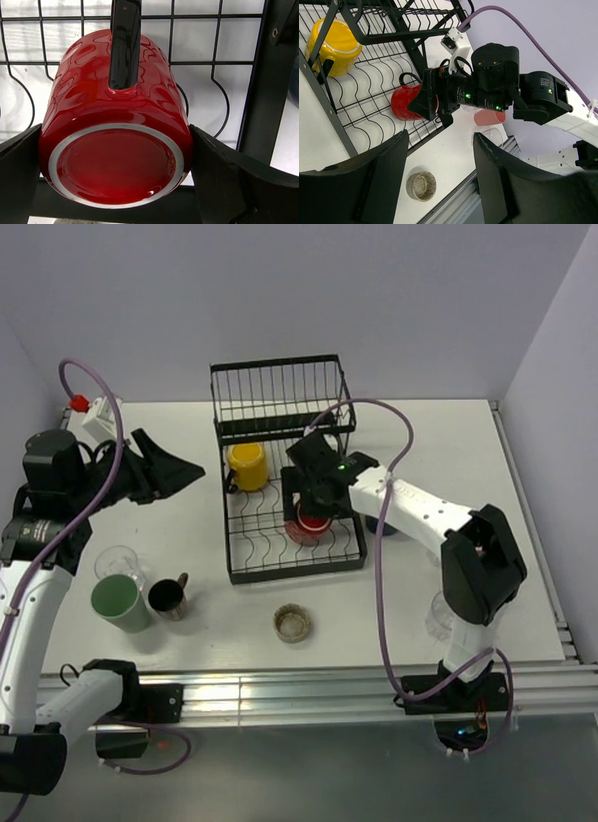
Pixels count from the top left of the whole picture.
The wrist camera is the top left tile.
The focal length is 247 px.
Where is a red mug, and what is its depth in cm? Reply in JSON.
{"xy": [114, 122], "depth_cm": 10.3}
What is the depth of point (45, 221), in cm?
31.2
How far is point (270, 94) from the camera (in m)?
0.176
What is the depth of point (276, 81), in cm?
16.8
